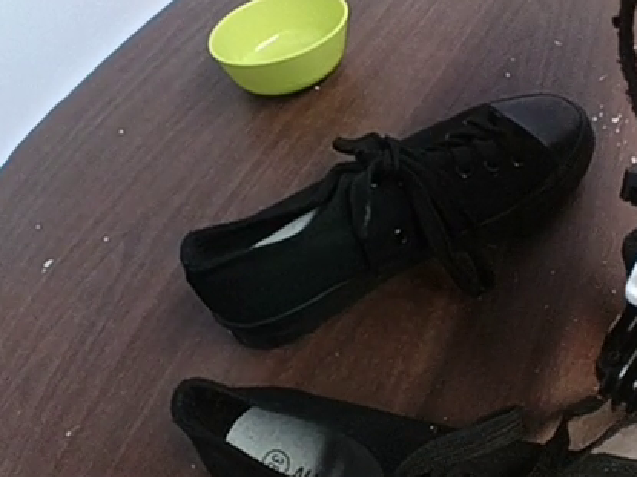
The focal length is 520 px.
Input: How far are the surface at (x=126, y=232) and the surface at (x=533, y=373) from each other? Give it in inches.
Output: roughly 11.2 inches
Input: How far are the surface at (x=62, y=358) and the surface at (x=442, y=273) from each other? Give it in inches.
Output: roughly 9.8 inches
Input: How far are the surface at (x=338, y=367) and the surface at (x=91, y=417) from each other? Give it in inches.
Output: roughly 6.1 inches
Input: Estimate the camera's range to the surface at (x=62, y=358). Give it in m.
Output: roughly 0.309 metres
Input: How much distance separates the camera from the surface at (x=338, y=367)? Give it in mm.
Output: roughly 264 millimetres
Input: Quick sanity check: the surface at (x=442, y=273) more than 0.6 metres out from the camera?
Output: no
